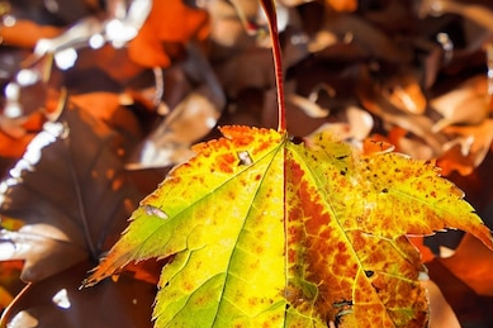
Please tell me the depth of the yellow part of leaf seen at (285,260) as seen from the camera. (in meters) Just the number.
0.180
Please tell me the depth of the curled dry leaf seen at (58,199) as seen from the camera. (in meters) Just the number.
0.221
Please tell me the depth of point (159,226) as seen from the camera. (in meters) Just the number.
0.176
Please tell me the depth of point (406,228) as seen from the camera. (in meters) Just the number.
0.179
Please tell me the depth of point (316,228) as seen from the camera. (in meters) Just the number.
0.183
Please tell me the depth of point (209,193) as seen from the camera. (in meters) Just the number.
0.182
